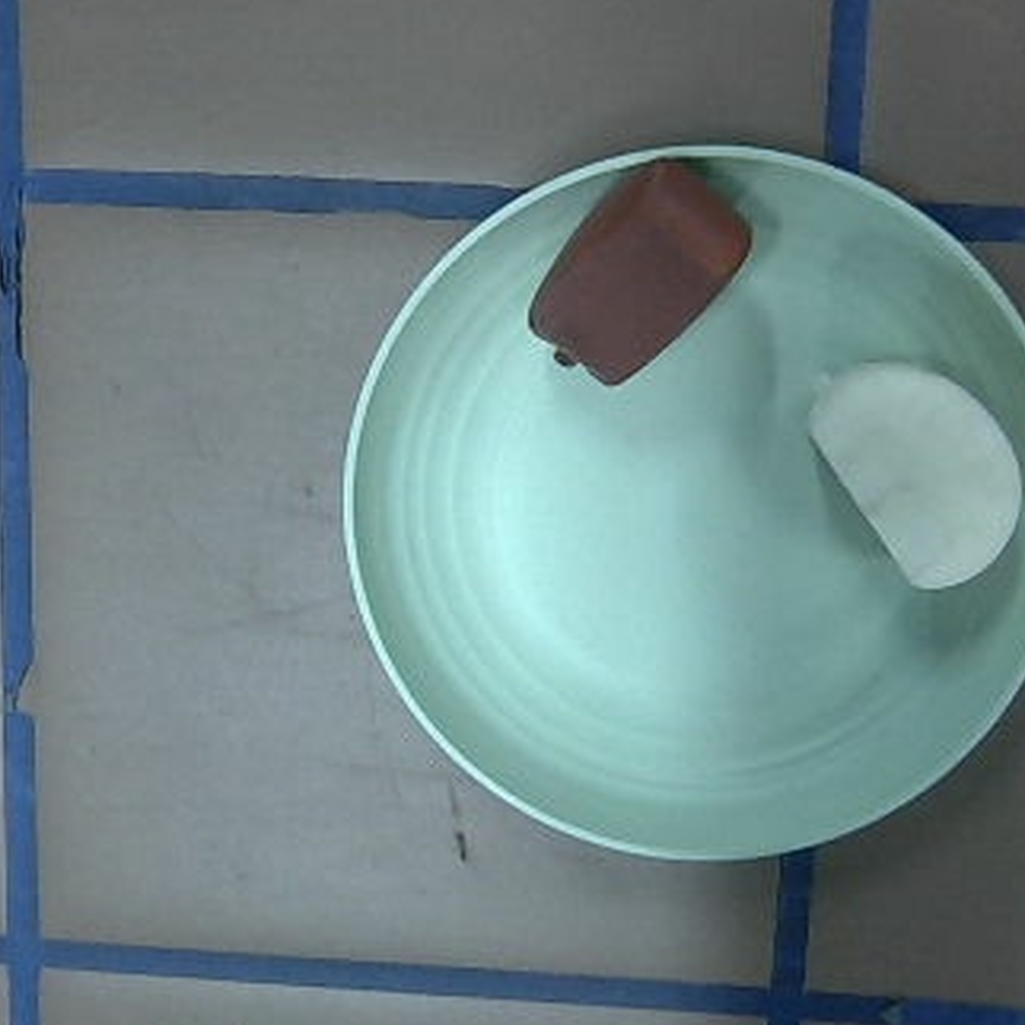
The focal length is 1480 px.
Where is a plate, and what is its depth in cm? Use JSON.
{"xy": [628, 600], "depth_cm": 43.3}
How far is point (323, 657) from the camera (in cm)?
44.8
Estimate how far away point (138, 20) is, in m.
0.416
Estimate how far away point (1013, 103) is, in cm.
40.7
